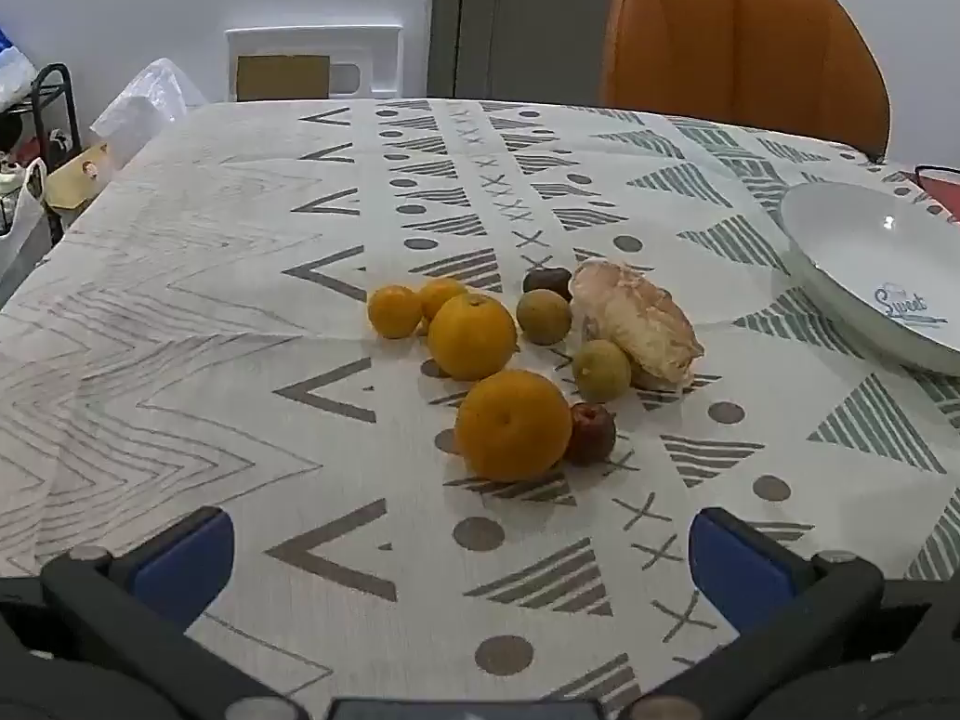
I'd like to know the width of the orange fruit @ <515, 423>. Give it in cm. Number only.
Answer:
4.3
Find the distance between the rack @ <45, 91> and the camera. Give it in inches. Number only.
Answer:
59.1
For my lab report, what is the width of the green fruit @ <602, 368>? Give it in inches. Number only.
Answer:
1.0
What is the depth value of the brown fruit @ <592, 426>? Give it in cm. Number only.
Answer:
26.5
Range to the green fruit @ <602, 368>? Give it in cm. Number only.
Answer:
29.2
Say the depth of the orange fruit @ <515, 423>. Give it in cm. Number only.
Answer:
24.5
